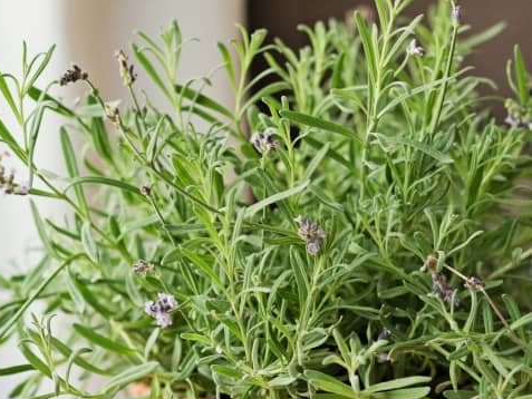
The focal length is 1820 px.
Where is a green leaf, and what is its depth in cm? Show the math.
Pixel: (318, 124)
Endpoints: (280, 113), (358, 136)
Size in the image = sqrt((358 - 280)**2 + (136 - 113)**2) = 81 px
True size ~ 3.4 cm
Depth = focal length * true size / size in the image = 1820 * 3.4 / 81 = 76.4 cm
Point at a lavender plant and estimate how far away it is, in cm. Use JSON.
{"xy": [255, 243], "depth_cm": 78.1}
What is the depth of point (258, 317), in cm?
77.3
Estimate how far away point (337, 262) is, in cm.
76.8
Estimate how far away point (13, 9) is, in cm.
102.6
